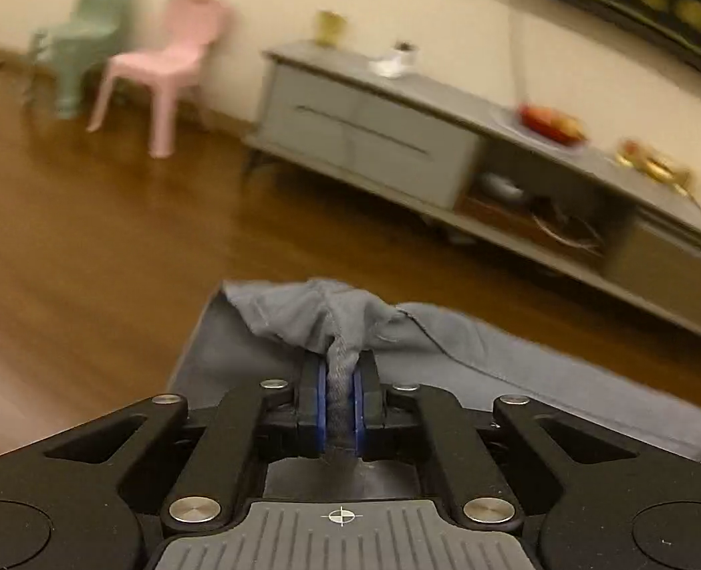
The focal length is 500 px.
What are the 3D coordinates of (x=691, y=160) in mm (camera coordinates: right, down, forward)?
(1274, -443, 1523)

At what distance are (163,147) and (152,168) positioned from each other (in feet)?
0.42

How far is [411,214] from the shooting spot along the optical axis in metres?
1.79

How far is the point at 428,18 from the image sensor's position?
1.58 metres

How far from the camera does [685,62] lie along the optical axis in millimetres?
1303

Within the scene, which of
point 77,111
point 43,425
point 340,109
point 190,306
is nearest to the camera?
point 43,425

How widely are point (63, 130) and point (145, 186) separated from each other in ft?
1.77

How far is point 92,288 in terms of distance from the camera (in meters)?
1.09

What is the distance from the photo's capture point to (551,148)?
142.7 cm

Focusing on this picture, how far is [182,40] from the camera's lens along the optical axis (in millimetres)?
1833

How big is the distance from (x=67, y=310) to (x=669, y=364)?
179.0 centimetres

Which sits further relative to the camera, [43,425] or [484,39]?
[484,39]

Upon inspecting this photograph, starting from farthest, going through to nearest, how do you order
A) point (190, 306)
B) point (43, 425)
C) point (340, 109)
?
point (340, 109) > point (190, 306) > point (43, 425)

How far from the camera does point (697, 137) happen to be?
1474mm

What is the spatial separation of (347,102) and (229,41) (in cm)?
74.5

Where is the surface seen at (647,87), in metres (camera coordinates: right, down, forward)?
(1.052, -0.678, 1.458)

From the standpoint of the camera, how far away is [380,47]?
5.529ft

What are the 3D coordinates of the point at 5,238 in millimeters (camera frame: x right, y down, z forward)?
(-922, -110, 1115)

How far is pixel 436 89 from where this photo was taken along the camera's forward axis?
155.7 centimetres

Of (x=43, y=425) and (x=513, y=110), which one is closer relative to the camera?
(x=43, y=425)

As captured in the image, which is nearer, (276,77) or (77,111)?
(276,77)

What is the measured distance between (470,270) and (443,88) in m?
0.62

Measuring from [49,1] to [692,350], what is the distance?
3277mm
